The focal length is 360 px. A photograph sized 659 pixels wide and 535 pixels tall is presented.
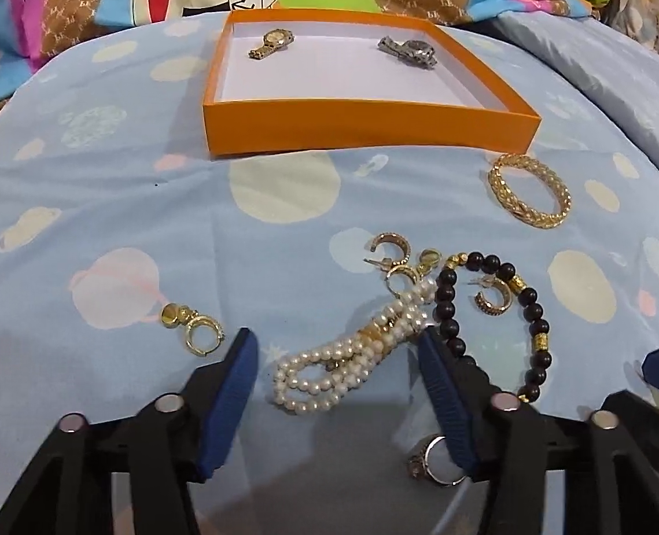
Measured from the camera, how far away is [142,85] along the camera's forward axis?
227 mm

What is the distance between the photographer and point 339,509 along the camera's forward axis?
0.097 meters

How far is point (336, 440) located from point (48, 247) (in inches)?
6.35

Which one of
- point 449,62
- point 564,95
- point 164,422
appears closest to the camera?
point 164,422

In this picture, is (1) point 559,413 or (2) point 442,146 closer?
(1) point 559,413

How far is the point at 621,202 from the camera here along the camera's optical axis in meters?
0.202

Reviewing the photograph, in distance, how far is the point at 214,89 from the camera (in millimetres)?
189

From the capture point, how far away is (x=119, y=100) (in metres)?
0.215

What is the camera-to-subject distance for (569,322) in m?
0.141

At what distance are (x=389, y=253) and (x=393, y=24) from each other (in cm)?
28.7

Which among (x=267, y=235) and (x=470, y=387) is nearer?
(x=470, y=387)

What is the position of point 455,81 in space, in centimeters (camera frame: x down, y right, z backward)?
(-16.4, 11.2, -27.2)

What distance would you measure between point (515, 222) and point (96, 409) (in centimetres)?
21.4

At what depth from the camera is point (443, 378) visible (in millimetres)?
94

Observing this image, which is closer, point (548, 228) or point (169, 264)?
point (169, 264)

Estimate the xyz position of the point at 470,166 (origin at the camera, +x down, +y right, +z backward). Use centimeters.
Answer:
(-5.9, 8.4, -19.5)

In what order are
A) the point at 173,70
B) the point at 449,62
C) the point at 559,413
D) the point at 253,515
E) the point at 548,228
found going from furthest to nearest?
the point at 449,62
the point at 173,70
the point at 548,228
the point at 559,413
the point at 253,515

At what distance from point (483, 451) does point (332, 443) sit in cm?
5.9

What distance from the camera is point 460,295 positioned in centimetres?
14.7

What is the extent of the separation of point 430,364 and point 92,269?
0.145 metres

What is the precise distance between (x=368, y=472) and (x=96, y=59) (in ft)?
1.341

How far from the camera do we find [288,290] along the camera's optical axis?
0.143 m

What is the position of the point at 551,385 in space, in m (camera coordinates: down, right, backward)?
(0.052, 0.093, -0.124)
